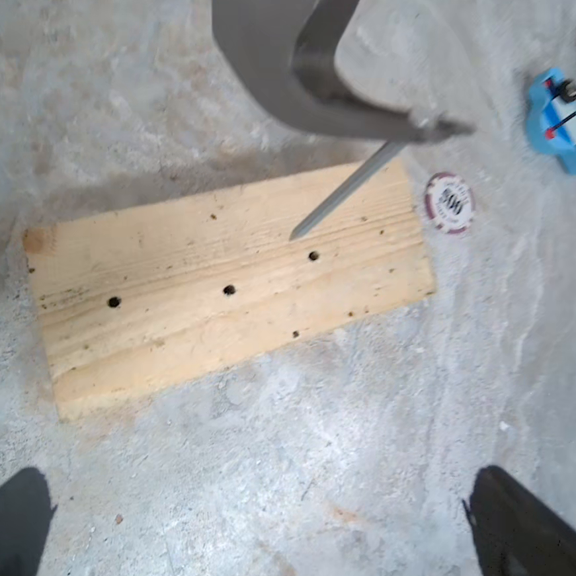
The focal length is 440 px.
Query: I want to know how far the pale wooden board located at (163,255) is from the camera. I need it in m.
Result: around 0.199 m
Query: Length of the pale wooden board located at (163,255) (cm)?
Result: around 19.2 cm
